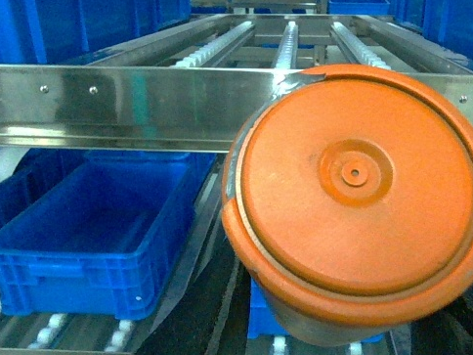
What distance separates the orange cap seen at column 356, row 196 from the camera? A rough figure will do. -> 6 cm.
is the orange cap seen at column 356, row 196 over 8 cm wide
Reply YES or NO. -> NO.
